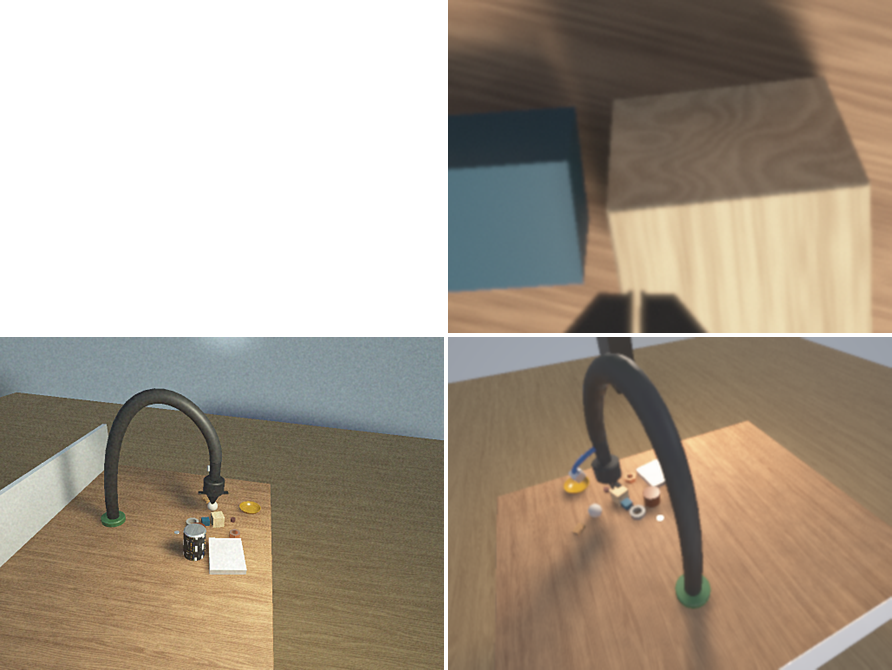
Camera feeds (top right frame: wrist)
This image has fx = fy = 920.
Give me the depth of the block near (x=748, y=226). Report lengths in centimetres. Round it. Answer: 16 cm
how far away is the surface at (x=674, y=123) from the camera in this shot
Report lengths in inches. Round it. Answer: 7 in
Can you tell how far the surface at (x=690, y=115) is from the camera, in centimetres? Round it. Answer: 19 cm
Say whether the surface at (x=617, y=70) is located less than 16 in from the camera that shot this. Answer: Yes
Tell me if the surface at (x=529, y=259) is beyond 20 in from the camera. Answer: No
